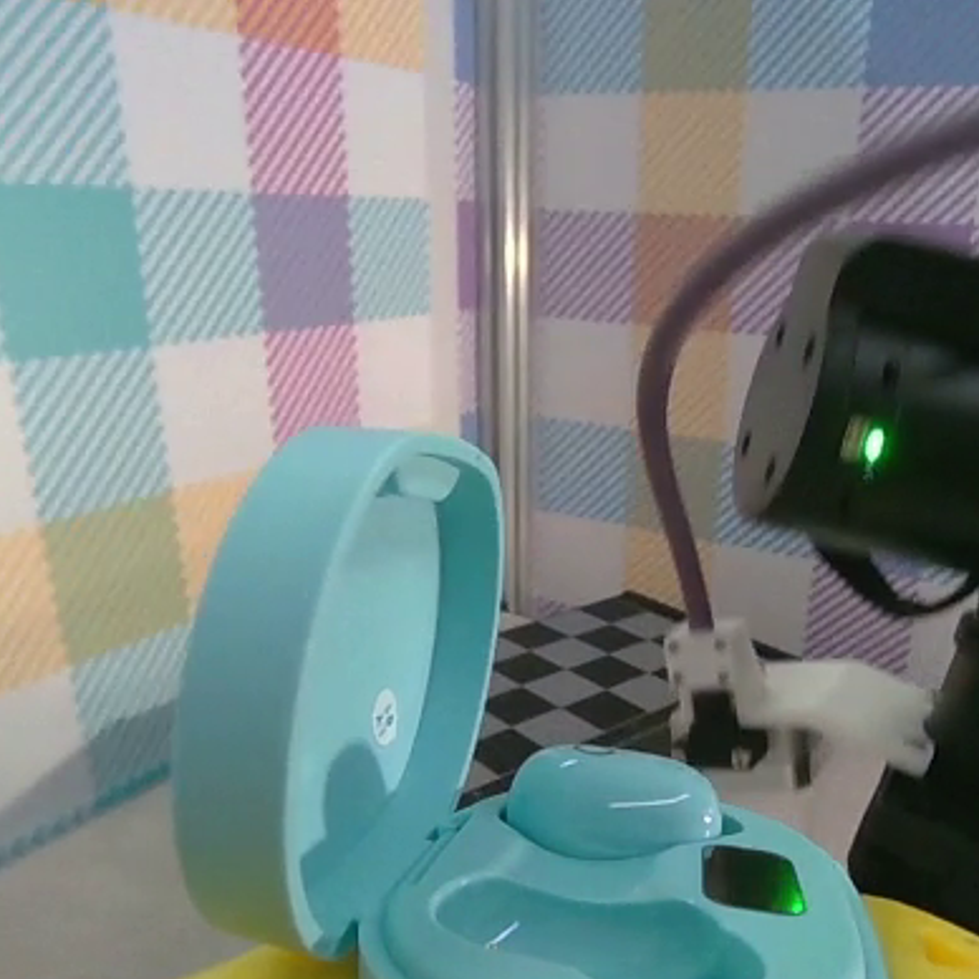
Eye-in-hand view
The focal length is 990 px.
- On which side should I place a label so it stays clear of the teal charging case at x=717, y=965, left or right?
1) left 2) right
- 1)
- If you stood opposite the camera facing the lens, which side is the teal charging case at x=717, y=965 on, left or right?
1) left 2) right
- 1)
